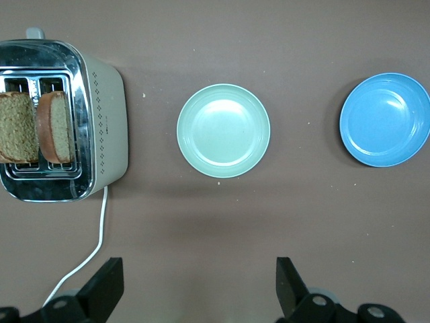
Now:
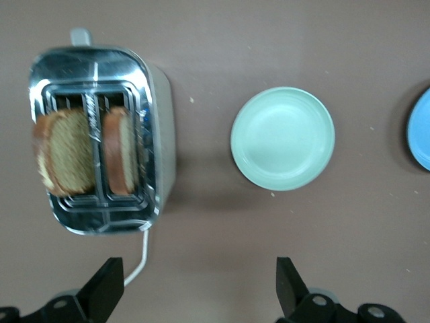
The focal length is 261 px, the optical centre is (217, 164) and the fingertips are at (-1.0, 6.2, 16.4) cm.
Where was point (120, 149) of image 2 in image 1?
[51, 122]
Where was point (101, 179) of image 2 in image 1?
[39, 150]
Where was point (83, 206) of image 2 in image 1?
[26, 174]
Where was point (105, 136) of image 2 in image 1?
[38, 110]
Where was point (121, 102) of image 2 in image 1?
[61, 87]
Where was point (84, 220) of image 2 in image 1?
[27, 188]
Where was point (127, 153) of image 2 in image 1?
[63, 128]
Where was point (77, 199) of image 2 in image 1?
[22, 169]
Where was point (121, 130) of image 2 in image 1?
[54, 107]
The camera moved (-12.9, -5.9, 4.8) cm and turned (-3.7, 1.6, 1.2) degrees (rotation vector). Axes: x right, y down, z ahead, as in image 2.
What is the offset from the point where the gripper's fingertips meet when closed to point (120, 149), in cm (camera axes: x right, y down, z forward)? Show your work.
Same point in image 1: (51, 122)
Lens distortion: small
With the camera's turn undone = (51, 122) rotated by (3.7, -1.6, -1.2) degrees = (37, 107)
Shift in x = 37 - 120 = -83 px
Pixels from centre = 37 - 217 = -180 px
Depth = (focal length · move right - pixels from centre · move ahead) / shift = (261 · (-12.9) - (-180) · 4.8) / (-83) = (-3366.9 - (-864)) / (-83) = -2502.9 / (-83) = 30.2 cm
Right of the camera = (x - centre x) · depth / focal length = (120 - 217) · 30.2 / 261 = -11.2 cm
Down from the camera = (y - centre y) · depth / focal length = (149 - 164) · 30.2 / 261 = -1.7 cm
From the fingertips = (right, down, depth) - fingertips = (-11.2, -1.7, 30.2) - (-1.0, 6.2, 16.4) = (-10.2, -7.9, 13.8) cm
Between the fingers? no
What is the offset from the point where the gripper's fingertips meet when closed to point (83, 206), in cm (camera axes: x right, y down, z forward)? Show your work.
Same point in image 1: (26, 174)
Lens distortion: small
With the camera's turn undone = (26, 174) rotated by (3.7, -1.6, -1.2) degrees = (15, 161)
Shift in x = 15 - 83 = -68 px
Pixels from centre = 15 - 217 = -202 px
Depth = (focal length · move right - pixels from centre · move ahead) / shift = (261 · (-12.9) - (-202) · 4.8) / (-68) = (-3366.9 - (-969.6)) / (-68) = -2397.3 / (-68) = 35.3 cm
Right of the camera = (x - centre x) · depth / focal length = (83 - 217) · 35.3 / 261 = -18.1 cm
Down from the camera = (y - centre y) · depth / focal length = (206 - 164) · 35.3 / 261 = 5.7 cm
From the fingertips = (right, down, depth) - fingertips = (-18.1, 5.7, 35.3) - (-1.0, 6.2, 16.4) = (-17.1, -0.5, 18.9) cm
Between the fingers? no
